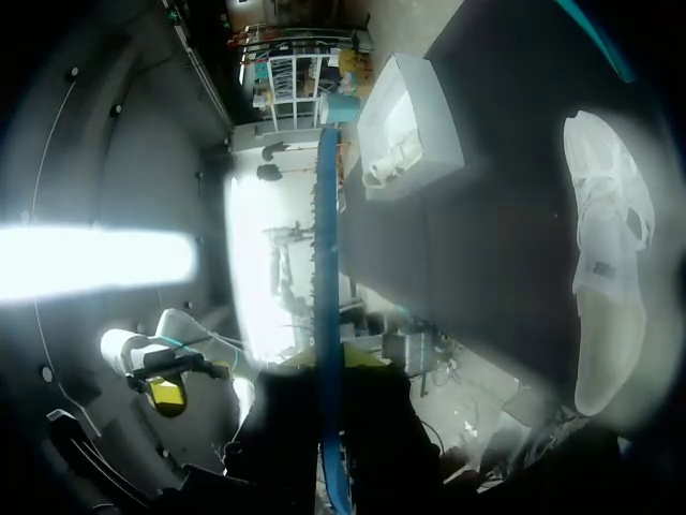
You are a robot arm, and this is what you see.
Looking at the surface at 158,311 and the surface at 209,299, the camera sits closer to the surface at 158,311.
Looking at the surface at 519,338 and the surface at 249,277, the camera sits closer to the surface at 519,338.
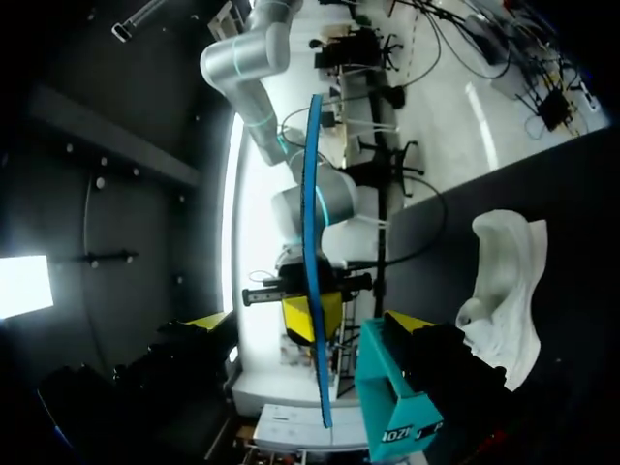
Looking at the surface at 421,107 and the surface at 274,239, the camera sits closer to the surface at 421,107.
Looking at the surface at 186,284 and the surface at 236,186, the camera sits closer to the surface at 186,284.
